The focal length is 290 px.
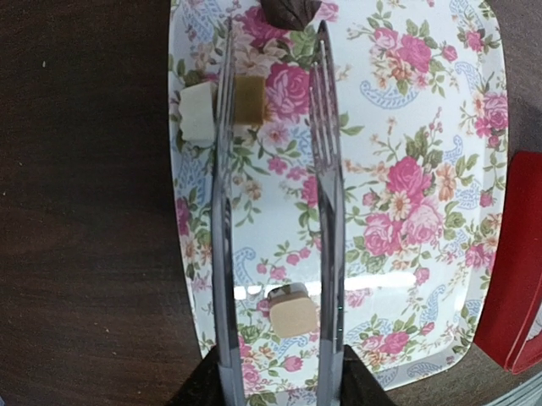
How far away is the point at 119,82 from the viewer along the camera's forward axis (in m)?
0.127

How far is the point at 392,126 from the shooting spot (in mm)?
150

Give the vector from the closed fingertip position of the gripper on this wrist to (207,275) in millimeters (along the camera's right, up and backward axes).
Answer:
(-41, 17, -62)

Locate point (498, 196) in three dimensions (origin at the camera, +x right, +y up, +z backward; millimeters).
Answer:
(158, 11, -162)

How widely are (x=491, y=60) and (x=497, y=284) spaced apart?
0.574 ft

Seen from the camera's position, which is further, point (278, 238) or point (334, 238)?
point (278, 238)

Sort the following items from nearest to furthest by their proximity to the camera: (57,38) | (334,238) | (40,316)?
(334,238)
(57,38)
(40,316)

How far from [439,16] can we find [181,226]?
0.680 feet

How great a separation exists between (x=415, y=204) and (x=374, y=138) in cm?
5.0

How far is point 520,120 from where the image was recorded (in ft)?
0.553

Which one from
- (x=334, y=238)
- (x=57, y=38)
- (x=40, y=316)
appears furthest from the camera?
(x=40, y=316)

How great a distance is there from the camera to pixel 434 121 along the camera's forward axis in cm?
15.4

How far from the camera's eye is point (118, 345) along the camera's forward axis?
16.1cm

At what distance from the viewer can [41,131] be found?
0.124 meters

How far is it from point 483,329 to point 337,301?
0.221 metres

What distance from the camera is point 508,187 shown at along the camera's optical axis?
177 mm

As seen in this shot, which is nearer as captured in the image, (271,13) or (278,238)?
(271,13)

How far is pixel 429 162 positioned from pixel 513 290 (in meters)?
0.130

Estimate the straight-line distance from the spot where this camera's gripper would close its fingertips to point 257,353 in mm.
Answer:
90

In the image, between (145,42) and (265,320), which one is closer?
(145,42)

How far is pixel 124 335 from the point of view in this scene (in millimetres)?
159

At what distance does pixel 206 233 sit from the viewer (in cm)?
15.1

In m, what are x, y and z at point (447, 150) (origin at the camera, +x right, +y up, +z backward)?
(0.110, 0.039, -0.159)

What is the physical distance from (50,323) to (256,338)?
0.152m

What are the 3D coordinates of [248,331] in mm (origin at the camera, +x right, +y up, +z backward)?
(-18, -75, -167)

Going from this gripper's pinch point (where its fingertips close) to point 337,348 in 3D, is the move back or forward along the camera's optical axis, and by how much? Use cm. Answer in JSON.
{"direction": "back", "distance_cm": 2.3}

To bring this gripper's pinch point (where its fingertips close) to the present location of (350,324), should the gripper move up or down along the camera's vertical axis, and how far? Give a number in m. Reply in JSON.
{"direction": "down", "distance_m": 0.022}
